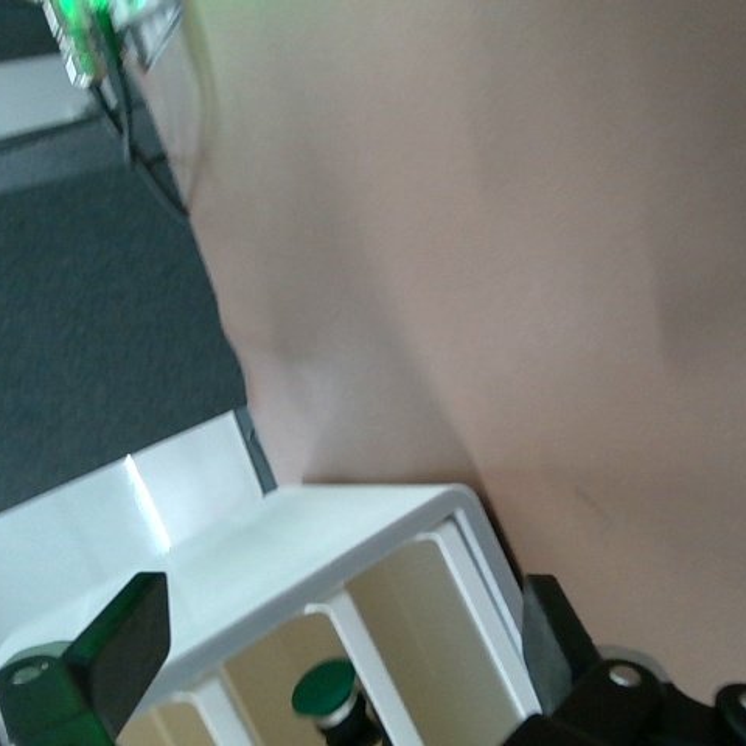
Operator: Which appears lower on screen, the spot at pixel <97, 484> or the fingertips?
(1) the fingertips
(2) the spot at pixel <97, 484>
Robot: 1
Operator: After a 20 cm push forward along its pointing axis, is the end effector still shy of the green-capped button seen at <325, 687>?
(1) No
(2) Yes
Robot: 1
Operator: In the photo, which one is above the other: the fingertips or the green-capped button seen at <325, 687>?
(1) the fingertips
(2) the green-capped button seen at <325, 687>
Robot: 1
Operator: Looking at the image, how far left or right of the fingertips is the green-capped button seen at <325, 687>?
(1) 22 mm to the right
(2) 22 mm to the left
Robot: 2
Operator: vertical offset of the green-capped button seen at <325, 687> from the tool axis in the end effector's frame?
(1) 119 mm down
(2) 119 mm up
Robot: 1
